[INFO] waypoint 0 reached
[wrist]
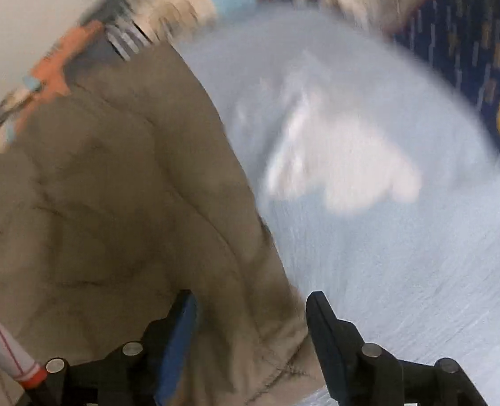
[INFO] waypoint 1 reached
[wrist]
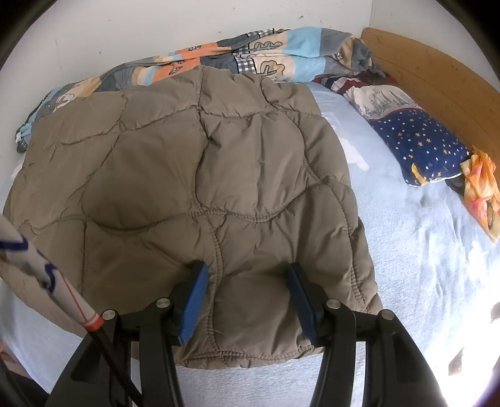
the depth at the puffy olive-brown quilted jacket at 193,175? 133 millimeters
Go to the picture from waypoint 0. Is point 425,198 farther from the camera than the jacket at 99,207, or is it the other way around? point 425,198
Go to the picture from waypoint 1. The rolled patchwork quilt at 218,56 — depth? 489 millimeters
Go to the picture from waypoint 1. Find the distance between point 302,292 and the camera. 85 millimeters
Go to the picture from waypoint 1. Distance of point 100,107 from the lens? 152 millimeters
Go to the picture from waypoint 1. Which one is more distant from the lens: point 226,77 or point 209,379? point 226,77
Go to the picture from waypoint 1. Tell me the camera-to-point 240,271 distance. 113 millimeters
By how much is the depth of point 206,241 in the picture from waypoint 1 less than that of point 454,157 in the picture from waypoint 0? 66 millimeters
